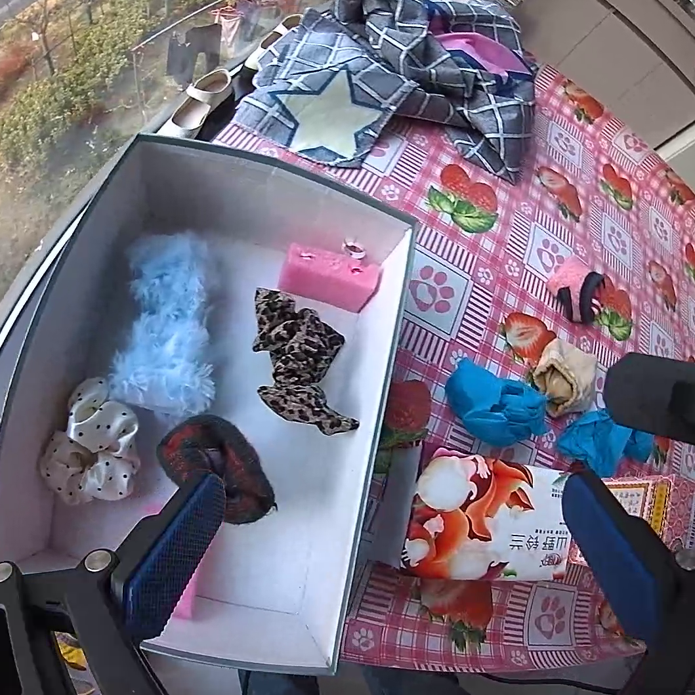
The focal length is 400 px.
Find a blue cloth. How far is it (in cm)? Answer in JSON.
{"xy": [503, 413], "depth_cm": 28.9}
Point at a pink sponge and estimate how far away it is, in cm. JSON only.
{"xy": [313, 273], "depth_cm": 27.7}
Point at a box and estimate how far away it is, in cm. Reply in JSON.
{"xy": [277, 578], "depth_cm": 25.3}
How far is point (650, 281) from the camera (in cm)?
52.7
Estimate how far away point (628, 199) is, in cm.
56.2
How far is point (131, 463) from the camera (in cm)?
21.1
